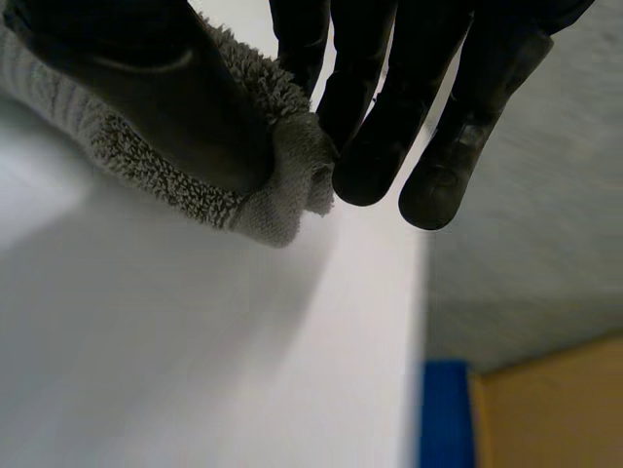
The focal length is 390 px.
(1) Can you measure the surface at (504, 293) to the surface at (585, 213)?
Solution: 21.5 cm.
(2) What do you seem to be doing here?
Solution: I seem to be handling a towel on a white surface, perhaps wiping it or picking the towel up.
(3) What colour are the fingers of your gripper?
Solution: My gripper's fingers are black.
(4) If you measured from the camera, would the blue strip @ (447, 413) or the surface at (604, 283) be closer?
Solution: The surface at (604, 283).
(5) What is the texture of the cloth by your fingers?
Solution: Fluffy, looped terry with a smoother woven edge
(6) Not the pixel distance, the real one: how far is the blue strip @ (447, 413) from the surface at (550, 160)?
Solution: 56.4 cm.
